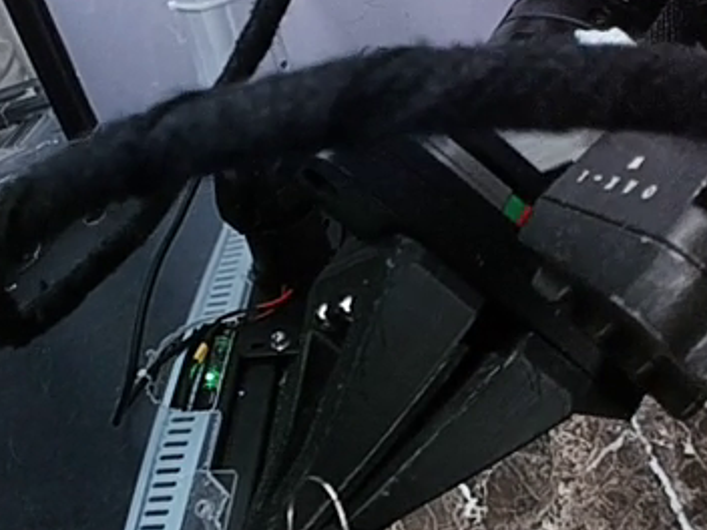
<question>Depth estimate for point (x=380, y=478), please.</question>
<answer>5.1 inches</answer>
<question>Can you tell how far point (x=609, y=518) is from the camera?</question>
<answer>13.5 inches</answer>
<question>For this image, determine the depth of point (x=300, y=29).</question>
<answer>24.9 inches</answer>
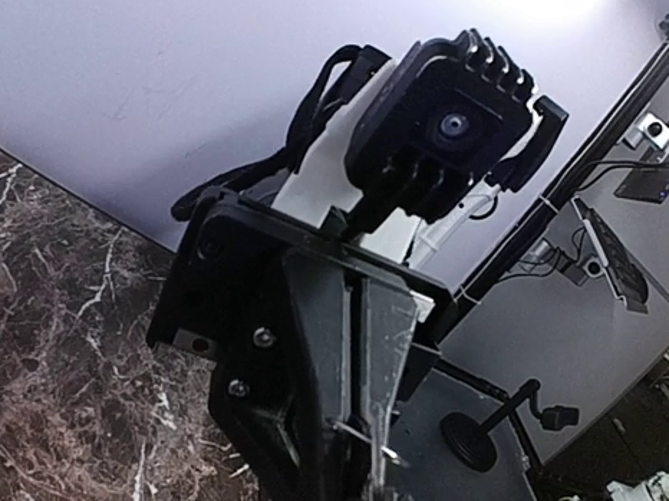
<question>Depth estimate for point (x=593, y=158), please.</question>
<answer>27.3 inches</answer>
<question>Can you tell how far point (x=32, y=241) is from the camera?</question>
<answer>19.3 inches</answer>
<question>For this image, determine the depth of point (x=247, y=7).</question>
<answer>23.1 inches</answer>
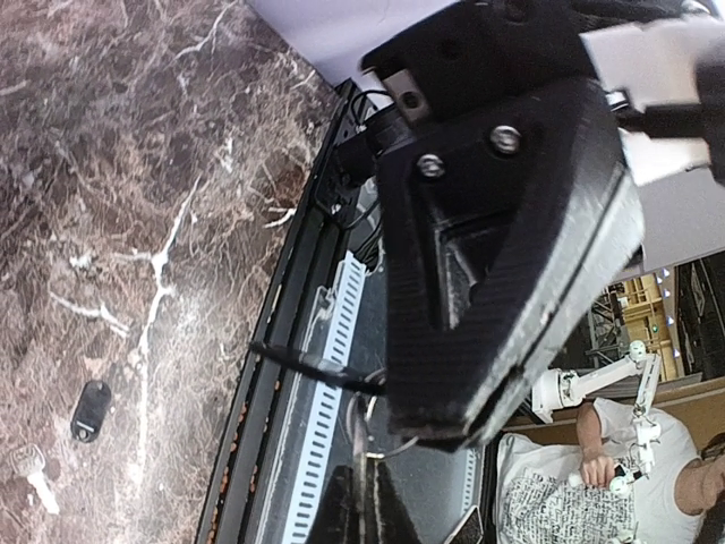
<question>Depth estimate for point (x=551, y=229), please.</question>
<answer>2.4 inches</answer>
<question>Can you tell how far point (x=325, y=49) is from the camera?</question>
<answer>22.7 inches</answer>
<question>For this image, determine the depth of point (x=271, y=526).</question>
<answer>11.9 inches</answer>
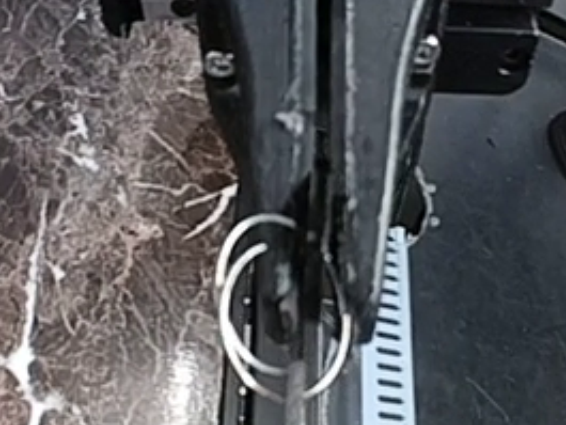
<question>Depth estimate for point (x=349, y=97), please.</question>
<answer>3.6 inches</answer>
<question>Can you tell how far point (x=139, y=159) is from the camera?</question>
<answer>18.0 inches</answer>
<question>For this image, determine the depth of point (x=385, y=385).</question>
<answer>17.7 inches</answer>
